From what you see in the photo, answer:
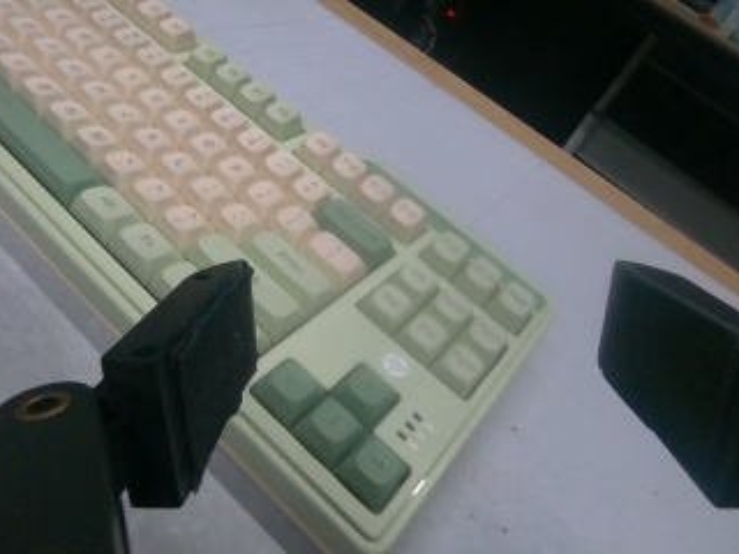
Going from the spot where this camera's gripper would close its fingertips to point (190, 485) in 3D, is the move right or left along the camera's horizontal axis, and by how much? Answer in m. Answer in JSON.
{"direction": "left", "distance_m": 0.039}

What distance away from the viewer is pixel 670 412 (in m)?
0.081

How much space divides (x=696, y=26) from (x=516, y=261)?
938mm

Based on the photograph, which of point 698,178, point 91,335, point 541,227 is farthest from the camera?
point 698,178

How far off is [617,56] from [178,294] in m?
1.663

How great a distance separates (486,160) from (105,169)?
272 mm

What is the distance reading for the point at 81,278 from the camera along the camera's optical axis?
18.4cm

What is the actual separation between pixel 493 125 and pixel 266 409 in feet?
1.145

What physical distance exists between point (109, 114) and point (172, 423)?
201 mm

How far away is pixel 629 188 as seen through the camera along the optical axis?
5.067ft

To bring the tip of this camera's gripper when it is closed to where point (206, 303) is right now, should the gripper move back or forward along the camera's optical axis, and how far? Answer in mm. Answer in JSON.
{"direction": "back", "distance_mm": 30}

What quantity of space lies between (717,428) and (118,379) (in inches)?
3.34

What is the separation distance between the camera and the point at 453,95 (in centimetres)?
48.0

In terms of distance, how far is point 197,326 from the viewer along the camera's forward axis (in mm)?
76

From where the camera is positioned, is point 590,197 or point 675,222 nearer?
point 590,197

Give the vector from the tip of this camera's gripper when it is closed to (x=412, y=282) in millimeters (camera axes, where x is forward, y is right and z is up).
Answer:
(101, 5, 4)

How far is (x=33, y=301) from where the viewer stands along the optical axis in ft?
0.616

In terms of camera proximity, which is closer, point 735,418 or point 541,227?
point 735,418

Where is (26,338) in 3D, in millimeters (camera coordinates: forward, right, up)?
(178, -119, -21)

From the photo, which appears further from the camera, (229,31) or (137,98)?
(229,31)

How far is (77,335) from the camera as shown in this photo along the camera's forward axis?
0.185 m

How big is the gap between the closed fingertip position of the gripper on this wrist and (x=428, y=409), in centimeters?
8.5

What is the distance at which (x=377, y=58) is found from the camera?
442mm

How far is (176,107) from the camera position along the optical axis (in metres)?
0.245

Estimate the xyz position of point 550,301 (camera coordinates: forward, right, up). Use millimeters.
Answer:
(243, 89, -12)

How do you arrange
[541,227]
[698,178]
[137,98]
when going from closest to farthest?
1. [137,98]
2. [541,227]
3. [698,178]

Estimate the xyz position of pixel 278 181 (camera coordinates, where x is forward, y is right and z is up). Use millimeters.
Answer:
(232, -42, 44)
